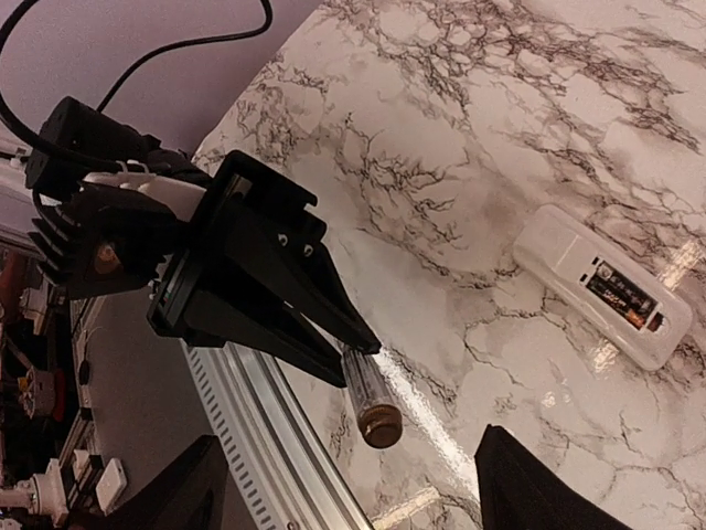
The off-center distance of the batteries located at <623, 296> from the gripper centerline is 17.0 cm to the right.
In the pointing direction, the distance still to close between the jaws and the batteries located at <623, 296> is 10.0 cm.
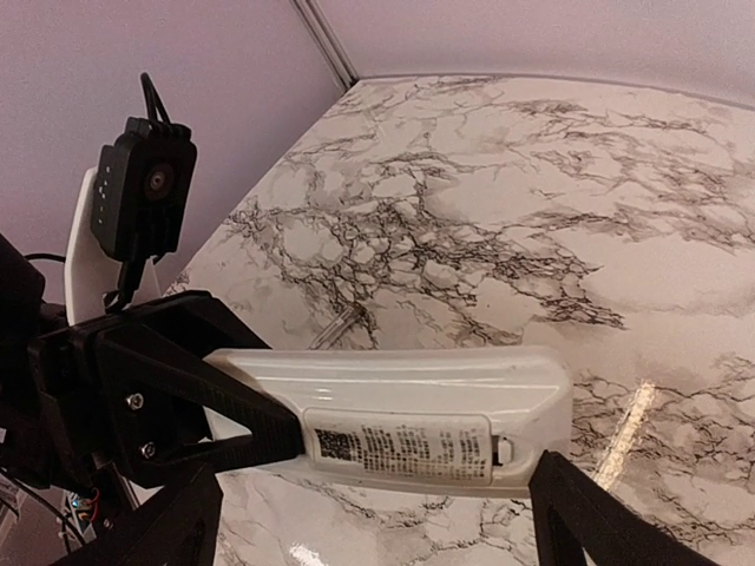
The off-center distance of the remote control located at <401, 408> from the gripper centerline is 0.7 cm to the right.
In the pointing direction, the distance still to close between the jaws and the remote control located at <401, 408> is 1.9 cm.
